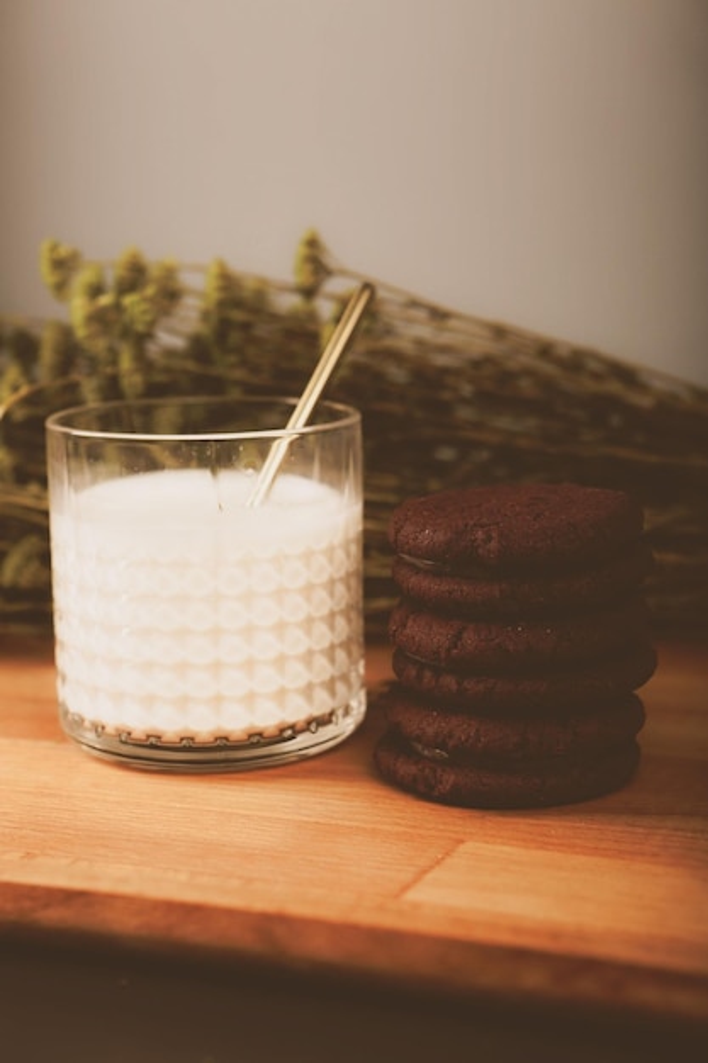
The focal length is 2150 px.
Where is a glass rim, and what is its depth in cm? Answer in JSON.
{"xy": [204, 437], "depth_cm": 56.2}
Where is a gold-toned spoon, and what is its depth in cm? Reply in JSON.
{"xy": [313, 389], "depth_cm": 58.8}
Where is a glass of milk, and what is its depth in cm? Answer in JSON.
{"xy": [207, 579], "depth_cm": 55.9}
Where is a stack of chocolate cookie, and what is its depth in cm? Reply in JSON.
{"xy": [518, 644], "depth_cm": 53.3}
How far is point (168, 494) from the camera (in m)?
0.566
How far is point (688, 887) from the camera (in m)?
0.502
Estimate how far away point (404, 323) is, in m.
0.692
